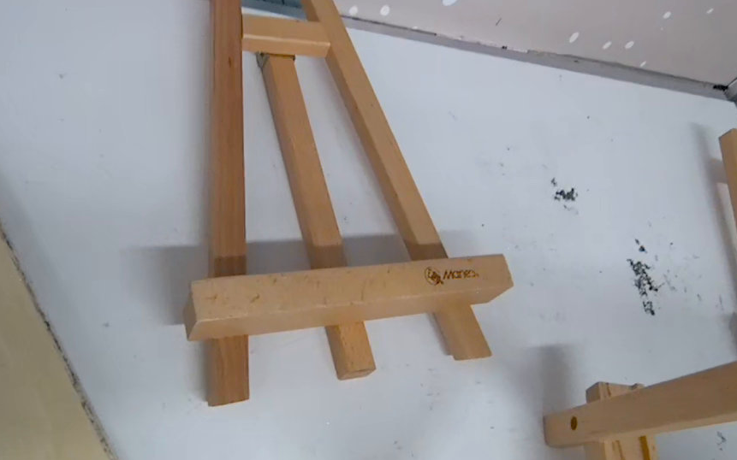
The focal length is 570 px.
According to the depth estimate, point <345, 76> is forty centimetres from the camera.
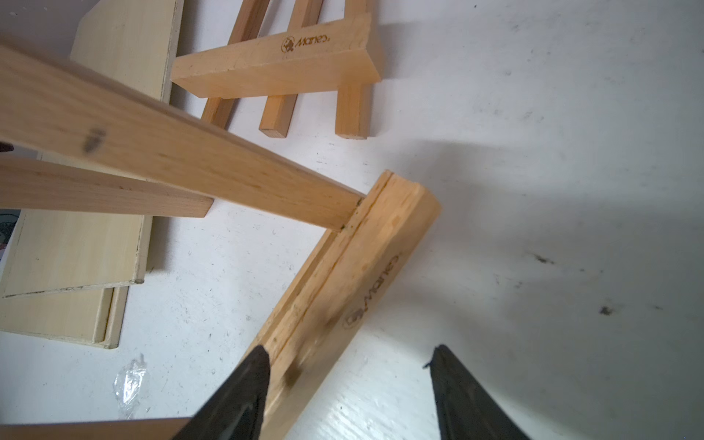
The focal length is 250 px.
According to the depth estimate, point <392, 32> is eighteen centimetres from the camera.
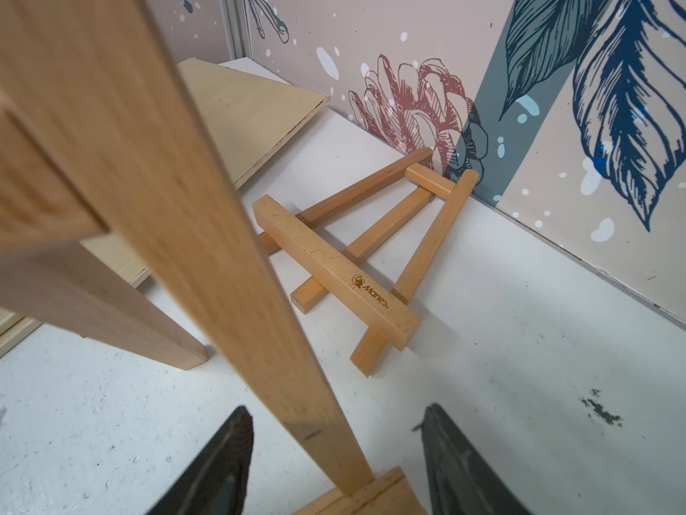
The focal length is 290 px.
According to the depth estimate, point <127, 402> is twenty-two centimetres from the camera.
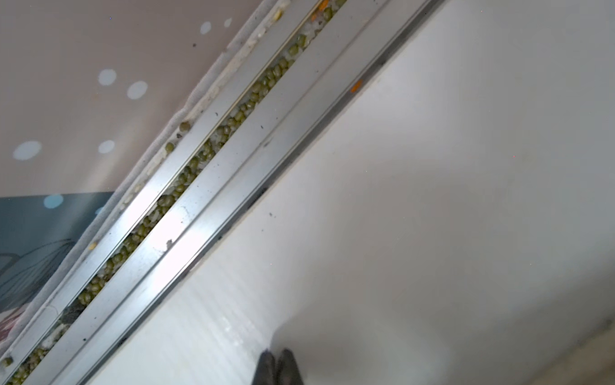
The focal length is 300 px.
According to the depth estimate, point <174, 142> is fourteen centimetres from the camera.
